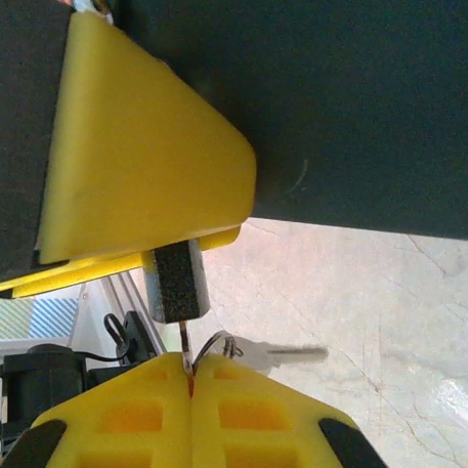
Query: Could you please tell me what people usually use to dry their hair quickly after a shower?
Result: A hair dryer
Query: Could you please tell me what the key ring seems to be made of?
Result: Metal
Query: Given the wrist camera frame, should the end effector be moved up or down to point directly at the padlock located at (176, 280)?
Result: Up.
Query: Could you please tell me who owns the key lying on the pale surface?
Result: I can't tell from the photo who owns the key.
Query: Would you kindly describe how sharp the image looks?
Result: Somewhat soft and grainy
Query: How far from the camera would you say the padlock located at (176, 280) is? Report lengths in centimetres. Roughly is fine.
Result: 8 centimeters.
